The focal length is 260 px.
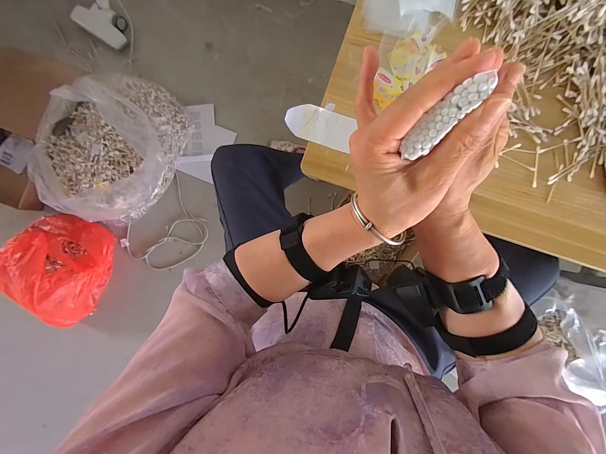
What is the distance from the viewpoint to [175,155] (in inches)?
38.75

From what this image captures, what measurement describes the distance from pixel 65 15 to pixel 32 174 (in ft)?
2.378

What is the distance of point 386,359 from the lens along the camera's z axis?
13.55 inches

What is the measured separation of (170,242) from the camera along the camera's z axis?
102.8 cm

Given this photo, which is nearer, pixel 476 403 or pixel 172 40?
pixel 476 403

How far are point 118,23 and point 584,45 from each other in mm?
1407

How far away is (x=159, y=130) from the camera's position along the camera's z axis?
0.904 m

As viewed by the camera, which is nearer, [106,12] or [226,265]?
[226,265]

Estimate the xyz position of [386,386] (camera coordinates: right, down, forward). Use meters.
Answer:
(0.070, 0.134, 0.216)

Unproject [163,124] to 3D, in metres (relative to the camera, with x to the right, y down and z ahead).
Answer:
(-0.496, -0.365, 0.913)

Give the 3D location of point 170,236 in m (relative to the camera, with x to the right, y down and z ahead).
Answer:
(-0.531, 0.040, 1.027)

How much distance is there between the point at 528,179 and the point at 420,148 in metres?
0.445

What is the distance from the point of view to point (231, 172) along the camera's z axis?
20.46 inches

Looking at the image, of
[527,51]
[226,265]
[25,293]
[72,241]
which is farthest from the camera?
[72,241]

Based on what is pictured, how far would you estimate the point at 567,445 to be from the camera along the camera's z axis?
201 mm

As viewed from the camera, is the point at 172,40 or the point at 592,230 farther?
the point at 172,40

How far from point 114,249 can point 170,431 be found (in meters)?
1.076

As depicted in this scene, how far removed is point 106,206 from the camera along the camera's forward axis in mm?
870

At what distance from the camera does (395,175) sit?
6.89 inches

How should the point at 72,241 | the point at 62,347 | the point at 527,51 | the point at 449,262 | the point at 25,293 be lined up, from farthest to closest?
the point at 62,347 → the point at 72,241 → the point at 25,293 → the point at 527,51 → the point at 449,262

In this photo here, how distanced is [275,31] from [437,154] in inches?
43.88

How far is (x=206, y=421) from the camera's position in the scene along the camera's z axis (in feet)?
0.578

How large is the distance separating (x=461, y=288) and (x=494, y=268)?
0.111 feet
